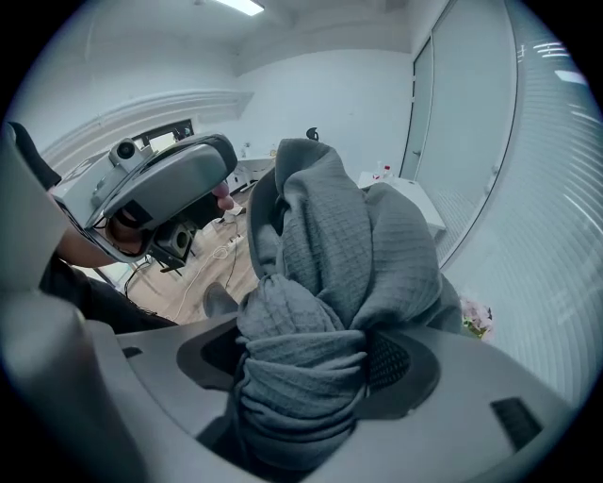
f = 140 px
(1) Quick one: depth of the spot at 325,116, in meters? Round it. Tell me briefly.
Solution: 1.9 m.
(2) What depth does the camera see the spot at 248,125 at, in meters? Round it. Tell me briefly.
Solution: It's about 2.4 m away.
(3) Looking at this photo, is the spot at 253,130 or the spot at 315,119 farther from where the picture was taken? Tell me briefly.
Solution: The spot at 253,130 is the more distant one.
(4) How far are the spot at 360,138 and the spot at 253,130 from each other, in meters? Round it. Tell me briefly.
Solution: About 2.1 m.
